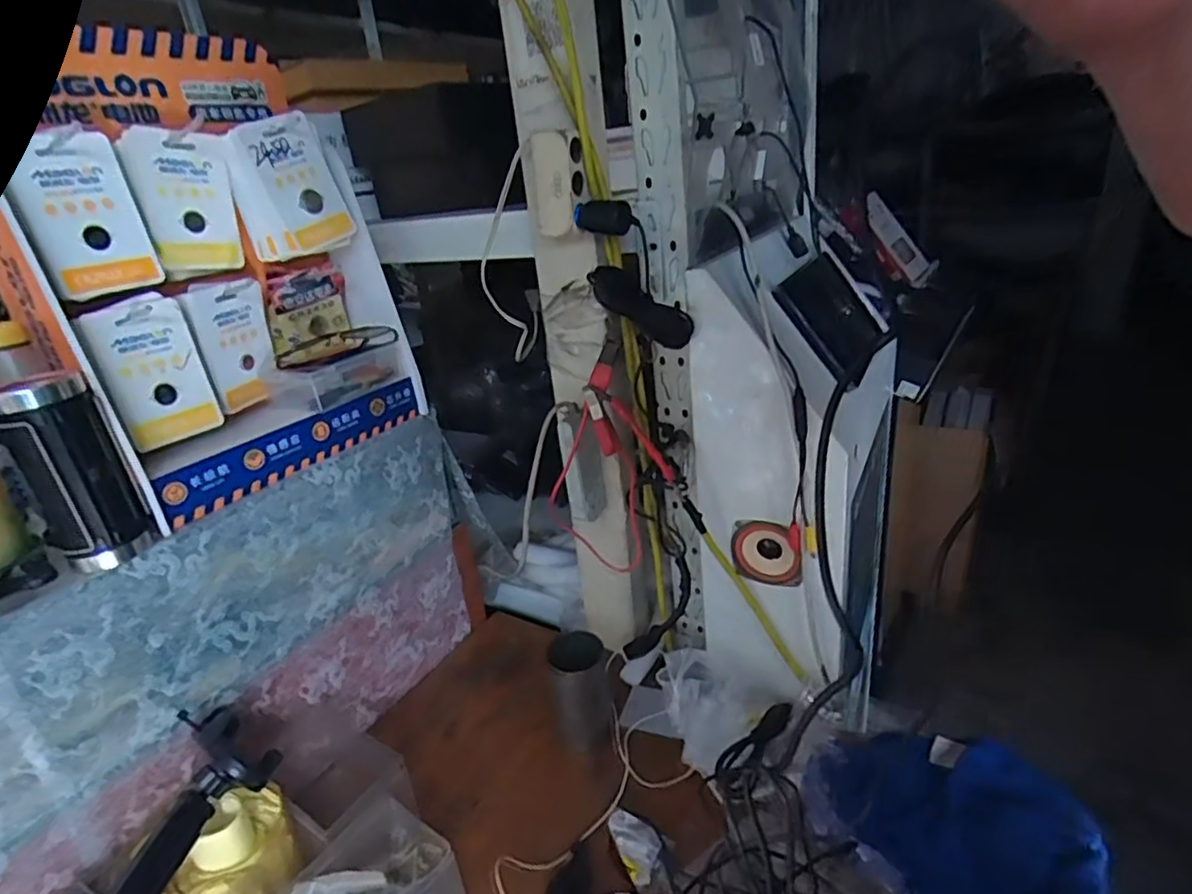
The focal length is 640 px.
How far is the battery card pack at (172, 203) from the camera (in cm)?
62.5
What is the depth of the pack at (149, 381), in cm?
59.0
